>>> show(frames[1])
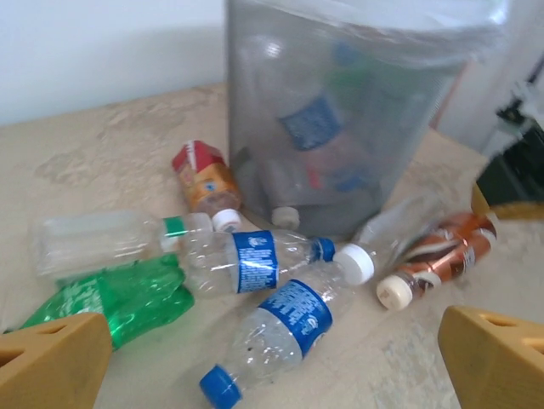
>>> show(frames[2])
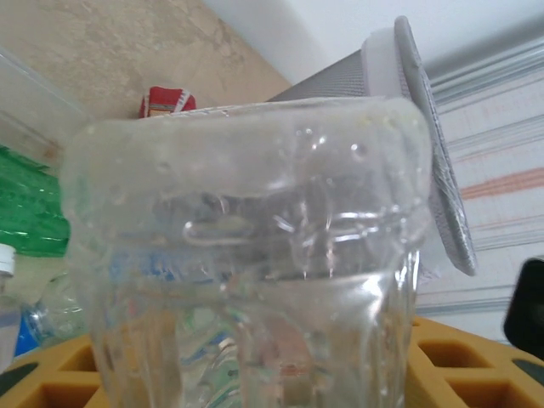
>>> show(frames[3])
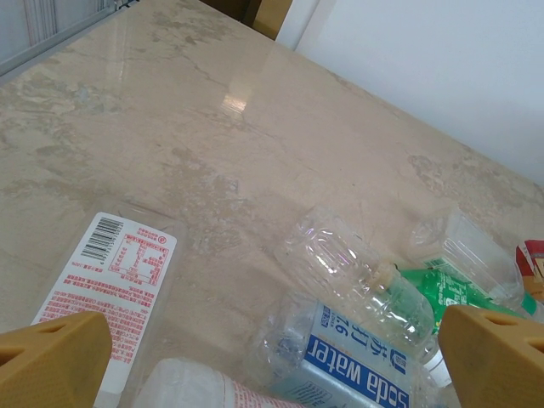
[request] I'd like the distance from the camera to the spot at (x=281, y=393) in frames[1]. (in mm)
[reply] 274
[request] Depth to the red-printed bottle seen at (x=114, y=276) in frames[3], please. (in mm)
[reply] 184
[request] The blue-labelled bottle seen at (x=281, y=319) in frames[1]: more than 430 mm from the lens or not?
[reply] nope
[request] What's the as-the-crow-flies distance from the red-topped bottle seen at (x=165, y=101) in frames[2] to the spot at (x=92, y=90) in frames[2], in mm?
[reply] 74
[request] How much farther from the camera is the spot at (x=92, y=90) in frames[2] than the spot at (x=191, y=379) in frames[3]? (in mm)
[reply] 180
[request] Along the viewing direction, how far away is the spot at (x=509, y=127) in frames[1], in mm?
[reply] 365
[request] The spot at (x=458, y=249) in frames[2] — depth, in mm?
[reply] 255
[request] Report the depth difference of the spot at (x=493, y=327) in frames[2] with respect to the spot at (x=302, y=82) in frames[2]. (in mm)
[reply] 303
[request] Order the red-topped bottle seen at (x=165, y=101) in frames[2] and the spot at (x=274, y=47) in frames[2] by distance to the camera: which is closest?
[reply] red-topped bottle seen at (x=165, y=101) in frames[2]
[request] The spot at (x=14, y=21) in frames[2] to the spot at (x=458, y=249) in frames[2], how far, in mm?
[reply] 420
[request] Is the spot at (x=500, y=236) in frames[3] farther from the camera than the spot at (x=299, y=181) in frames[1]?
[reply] yep
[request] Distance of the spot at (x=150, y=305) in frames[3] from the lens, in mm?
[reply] 184
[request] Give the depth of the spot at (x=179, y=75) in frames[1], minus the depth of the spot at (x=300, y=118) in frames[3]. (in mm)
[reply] 212
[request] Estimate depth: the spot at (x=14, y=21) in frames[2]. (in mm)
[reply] 288
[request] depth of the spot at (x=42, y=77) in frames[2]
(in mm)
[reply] 296
